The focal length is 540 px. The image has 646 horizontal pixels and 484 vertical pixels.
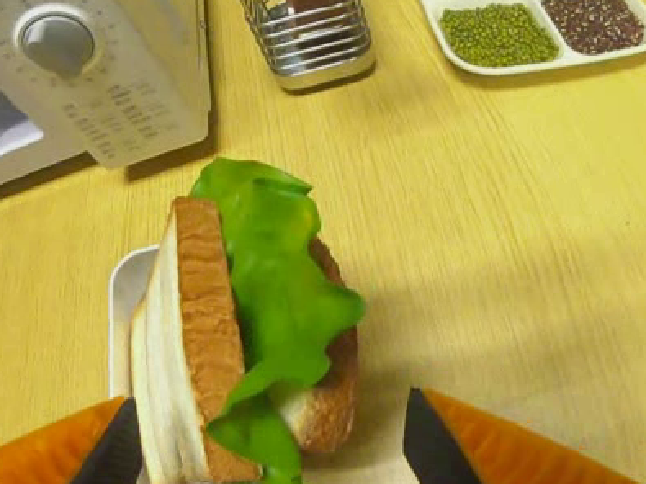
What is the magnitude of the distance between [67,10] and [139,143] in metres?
0.12

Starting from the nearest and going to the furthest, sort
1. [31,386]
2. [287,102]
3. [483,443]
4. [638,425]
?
[483,443]
[638,425]
[31,386]
[287,102]

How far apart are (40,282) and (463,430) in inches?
12.19

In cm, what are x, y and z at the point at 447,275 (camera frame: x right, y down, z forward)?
(6.4, 2.0, 26.2)

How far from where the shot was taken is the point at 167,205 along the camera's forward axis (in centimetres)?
33.3

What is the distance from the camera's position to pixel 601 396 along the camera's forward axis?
21.2 centimetres

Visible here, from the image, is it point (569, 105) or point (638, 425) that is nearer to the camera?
point (638, 425)

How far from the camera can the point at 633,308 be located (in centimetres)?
22.7

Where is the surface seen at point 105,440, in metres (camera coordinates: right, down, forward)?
(-0.054, 0.060, 0.117)

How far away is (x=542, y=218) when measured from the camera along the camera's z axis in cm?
26.3

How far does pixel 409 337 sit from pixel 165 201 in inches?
7.38

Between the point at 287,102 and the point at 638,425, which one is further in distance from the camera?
the point at 287,102

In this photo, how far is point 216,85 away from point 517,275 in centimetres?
27.3

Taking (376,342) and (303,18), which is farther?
(303,18)

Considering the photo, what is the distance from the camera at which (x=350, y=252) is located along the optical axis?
28.3cm

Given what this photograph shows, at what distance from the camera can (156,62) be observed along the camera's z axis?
0.881ft

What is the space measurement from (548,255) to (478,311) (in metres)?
0.05

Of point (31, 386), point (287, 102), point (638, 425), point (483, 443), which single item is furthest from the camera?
point (287, 102)

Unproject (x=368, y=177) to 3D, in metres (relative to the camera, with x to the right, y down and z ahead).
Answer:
(0.027, -0.042, 0.304)

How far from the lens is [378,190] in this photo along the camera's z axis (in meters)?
0.30

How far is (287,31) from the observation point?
0.31 metres

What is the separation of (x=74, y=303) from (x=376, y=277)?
194mm

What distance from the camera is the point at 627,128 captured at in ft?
0.90
